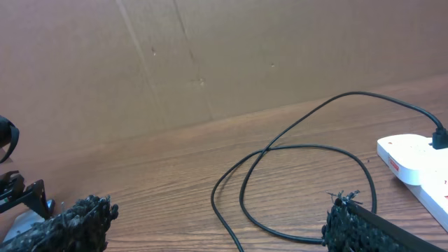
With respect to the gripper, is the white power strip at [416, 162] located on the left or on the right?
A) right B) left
A
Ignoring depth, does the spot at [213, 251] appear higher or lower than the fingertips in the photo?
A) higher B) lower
B
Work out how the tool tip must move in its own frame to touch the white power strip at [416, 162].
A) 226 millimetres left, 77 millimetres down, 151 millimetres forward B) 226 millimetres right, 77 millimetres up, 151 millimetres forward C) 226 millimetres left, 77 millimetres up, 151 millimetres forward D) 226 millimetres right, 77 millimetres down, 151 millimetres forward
D
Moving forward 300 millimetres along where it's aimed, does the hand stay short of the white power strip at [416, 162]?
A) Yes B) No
B
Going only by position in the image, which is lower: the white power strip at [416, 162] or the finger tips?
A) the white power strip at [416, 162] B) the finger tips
B
